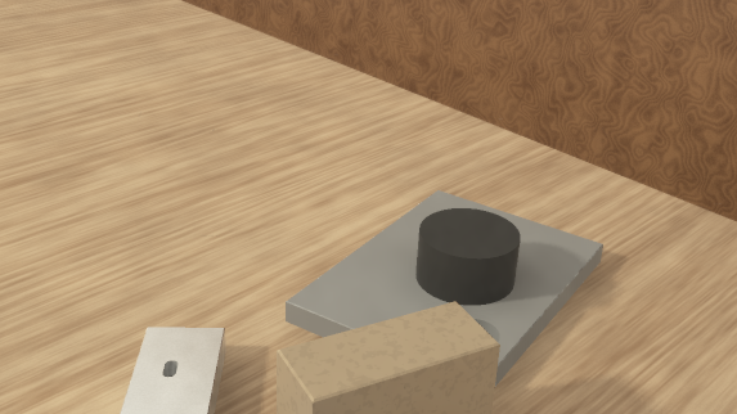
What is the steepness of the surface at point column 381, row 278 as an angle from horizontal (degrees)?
about 0 deg
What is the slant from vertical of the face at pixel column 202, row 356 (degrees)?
about 90 deg
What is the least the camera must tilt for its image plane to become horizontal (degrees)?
about 62 deg
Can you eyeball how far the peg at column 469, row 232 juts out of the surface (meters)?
about 0.03 meters
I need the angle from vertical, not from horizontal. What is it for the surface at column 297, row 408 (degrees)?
about 0 deg
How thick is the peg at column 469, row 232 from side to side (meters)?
about 0.05 meters
